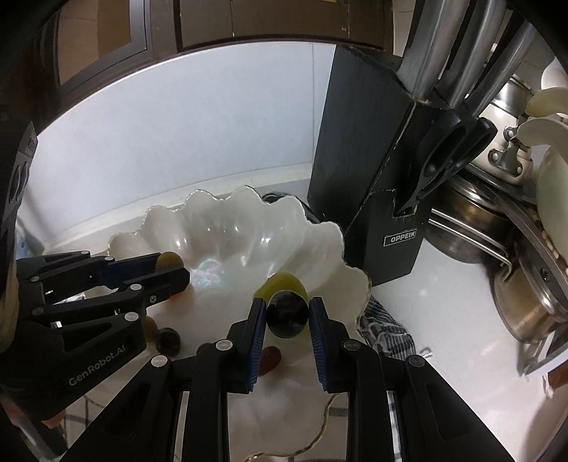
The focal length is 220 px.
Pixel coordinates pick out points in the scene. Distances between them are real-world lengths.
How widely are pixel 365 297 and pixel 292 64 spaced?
0.28m

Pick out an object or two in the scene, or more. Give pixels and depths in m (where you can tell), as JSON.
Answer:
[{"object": "yellow-green fruit", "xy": [284, 286]}, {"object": "dark round fruit", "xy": [288, 315], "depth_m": 0.113}]

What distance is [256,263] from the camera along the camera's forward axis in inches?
9.69

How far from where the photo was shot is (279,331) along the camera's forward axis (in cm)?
11.7

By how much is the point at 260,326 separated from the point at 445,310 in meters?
0.23

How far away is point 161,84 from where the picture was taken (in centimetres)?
17.8

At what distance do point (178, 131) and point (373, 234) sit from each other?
262 mm

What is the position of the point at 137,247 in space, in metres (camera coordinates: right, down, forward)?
(-0.182, 0.003, 0.222)

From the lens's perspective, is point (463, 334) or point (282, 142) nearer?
point (463, 334)

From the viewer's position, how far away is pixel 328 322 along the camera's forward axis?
9.6 cm

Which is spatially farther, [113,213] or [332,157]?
[113,213]

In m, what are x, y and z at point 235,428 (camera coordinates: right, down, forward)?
(-0.040, 0.141, 0.121)

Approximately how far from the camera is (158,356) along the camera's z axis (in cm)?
6.7

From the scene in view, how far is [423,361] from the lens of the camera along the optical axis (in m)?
0.06

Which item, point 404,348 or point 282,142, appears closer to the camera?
point 404,348

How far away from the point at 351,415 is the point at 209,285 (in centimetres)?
21.3

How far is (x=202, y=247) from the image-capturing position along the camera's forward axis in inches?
10.08

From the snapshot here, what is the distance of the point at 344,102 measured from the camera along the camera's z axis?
146 mm
